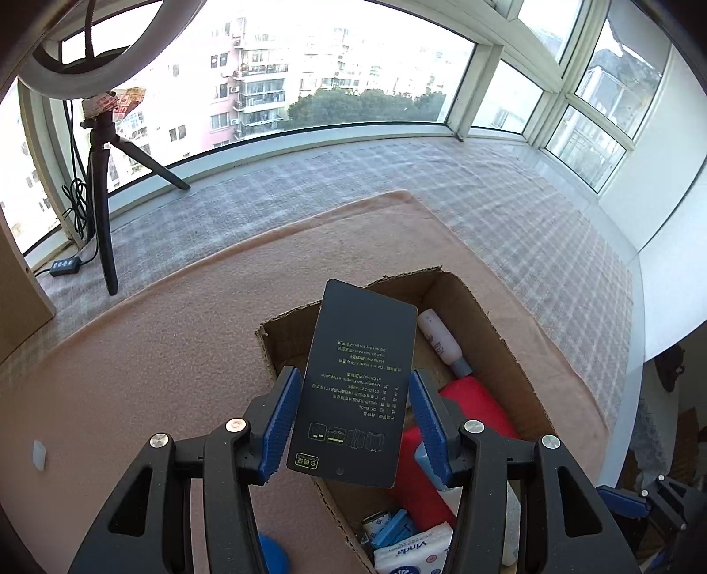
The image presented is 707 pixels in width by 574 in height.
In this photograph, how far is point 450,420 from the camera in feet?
0.26

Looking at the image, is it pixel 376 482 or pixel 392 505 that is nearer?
pixel 376 482

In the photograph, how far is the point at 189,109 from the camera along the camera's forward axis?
0.944ft

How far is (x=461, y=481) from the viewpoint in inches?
2.41

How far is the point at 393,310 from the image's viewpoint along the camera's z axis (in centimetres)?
14.0

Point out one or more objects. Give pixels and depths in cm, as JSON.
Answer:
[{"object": "flat black packet", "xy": [358, 379], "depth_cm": 12.0}]

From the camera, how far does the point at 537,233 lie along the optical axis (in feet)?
1.49

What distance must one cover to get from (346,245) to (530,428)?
284 millimetres

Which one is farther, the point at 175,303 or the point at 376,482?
the point at 175,303

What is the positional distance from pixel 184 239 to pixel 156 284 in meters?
0.07

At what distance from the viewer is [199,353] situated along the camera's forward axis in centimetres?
21.8

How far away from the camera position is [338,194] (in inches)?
15.23

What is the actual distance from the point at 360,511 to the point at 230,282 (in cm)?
25.0

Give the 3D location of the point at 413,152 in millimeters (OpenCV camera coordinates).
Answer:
(129, -320, 527)

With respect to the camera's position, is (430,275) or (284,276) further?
(284,276)

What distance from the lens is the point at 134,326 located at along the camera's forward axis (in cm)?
21.3

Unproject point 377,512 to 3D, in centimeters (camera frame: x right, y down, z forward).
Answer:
(1.8, 17.3, 16.9)

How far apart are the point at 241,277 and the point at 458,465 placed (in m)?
0.27
